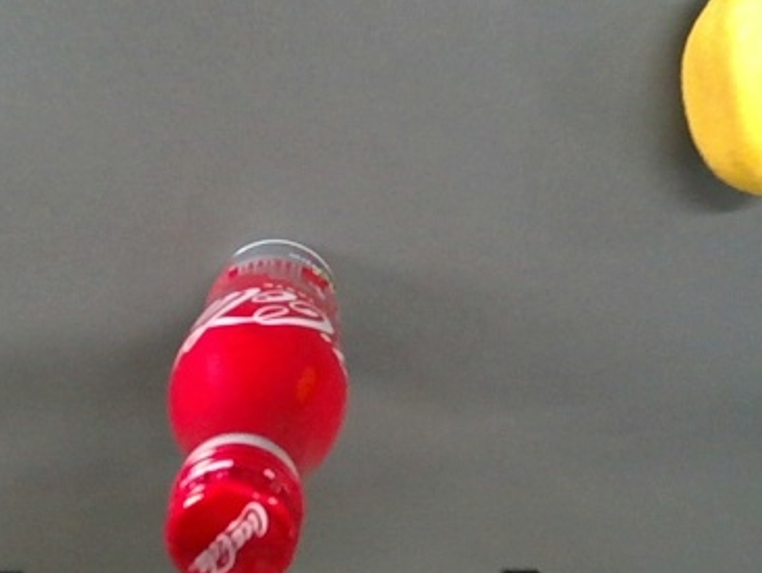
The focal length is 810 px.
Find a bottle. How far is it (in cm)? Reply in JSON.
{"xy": [257, 396], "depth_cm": 17.8}
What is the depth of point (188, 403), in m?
0.183
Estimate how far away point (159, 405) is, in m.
0.339
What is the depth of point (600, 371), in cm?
33.8
